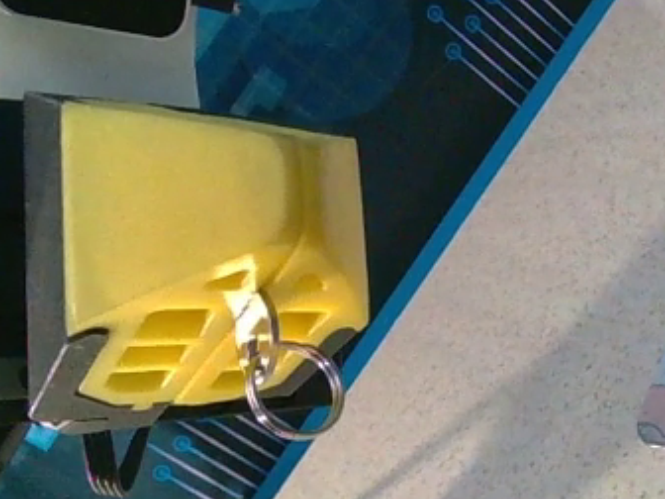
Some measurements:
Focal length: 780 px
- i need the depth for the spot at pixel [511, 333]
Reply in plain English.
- The camera is 22.2 inches from the spot at pixel [511, 333].
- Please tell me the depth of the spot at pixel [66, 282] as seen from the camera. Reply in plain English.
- It's roughly 4.4 inches from the lens.
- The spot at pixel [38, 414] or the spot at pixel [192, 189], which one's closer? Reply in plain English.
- The spot at pixel [192, 189] is in front.
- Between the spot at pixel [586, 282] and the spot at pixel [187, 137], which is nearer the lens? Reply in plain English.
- Should be the spot at pixel [187, 137].
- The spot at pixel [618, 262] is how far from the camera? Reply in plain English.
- I'd say 19.9 inches.
